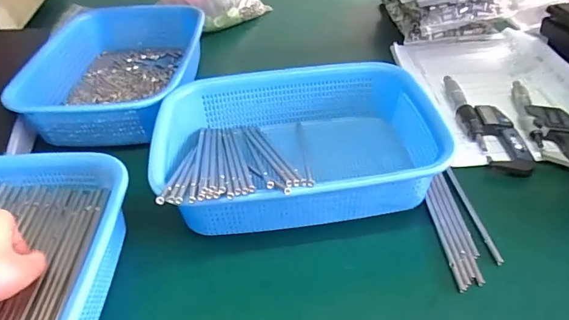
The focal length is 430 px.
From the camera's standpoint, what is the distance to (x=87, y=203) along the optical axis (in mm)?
418

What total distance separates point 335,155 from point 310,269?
0.14 m

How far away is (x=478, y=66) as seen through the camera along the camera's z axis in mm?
611

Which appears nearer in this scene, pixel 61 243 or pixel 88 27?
pixel 61 243

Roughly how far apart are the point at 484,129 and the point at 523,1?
348 millimetres

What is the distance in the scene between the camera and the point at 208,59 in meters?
0.77

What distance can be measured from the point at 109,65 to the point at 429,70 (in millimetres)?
482

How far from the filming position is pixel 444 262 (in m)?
0.39

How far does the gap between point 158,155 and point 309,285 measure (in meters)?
0.19

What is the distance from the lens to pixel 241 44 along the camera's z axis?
0.80 metres

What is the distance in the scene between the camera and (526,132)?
494mm

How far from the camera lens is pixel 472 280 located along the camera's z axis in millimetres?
368

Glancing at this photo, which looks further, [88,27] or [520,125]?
[88,27]

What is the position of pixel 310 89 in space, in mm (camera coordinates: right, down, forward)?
(32, -86, 529)

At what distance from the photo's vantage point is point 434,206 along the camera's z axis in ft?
1.41

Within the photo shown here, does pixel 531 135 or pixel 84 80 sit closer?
pixel 531 135

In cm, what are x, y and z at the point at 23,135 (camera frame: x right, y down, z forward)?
(-31.4, -2.9, 53.3)

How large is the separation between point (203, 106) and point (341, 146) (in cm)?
17.1

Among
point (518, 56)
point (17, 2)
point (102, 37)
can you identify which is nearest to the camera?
point (518, 56)

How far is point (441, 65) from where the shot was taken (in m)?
0.63

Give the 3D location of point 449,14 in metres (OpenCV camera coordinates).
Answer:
(0.246, -0.215, 0.642)

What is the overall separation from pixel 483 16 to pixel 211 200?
0.52 metres

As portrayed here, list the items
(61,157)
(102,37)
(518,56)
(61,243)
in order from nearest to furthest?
(61,243)
(61,157)
(518,56)
(102,37)
